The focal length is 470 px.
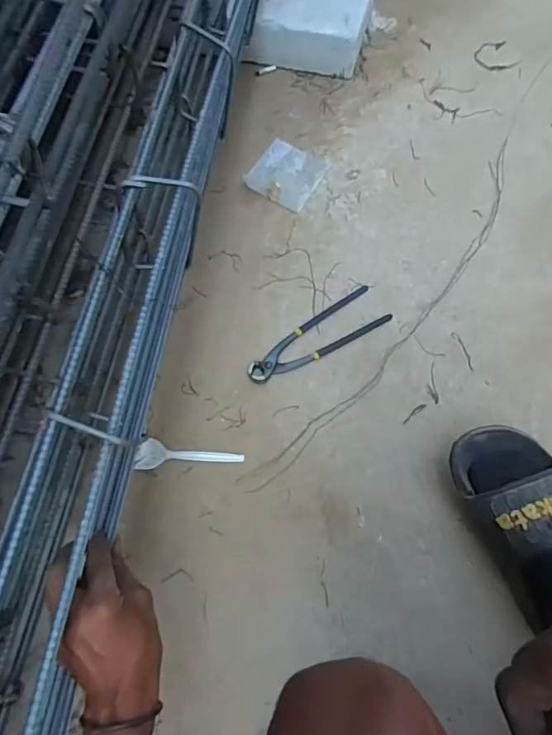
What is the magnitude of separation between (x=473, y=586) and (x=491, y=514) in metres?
0.105

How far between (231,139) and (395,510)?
2.070ft

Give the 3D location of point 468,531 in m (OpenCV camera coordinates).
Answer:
(0.231, 0.196, 0.567)

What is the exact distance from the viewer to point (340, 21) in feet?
2.556

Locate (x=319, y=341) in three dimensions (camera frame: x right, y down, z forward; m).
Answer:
(0.061, -0.036, 0.661)

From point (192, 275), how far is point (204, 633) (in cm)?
47.2

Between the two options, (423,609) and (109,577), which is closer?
(109,577)

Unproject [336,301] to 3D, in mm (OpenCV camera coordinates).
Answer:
(88, -96, 687)

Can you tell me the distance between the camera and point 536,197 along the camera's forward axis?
0.745 m

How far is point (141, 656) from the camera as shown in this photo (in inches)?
14.35

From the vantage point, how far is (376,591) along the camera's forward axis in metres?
0.553

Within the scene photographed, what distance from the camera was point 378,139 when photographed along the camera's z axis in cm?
78.8

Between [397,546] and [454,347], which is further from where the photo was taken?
[454,347]

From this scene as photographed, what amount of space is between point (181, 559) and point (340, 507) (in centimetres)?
20.2

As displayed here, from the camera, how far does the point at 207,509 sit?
1.939 feet

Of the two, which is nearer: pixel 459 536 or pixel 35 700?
pixel 35 700

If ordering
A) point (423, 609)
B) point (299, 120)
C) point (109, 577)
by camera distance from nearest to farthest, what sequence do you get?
point (109, 577) → point (423, 609) → point (299, 120)

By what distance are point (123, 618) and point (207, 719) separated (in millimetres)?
246

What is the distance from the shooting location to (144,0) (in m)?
0.501

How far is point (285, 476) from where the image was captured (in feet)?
1.968

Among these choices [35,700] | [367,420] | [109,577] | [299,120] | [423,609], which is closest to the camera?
[35,700]

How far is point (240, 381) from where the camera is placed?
25.40 inches

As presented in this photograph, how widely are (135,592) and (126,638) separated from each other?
41mm
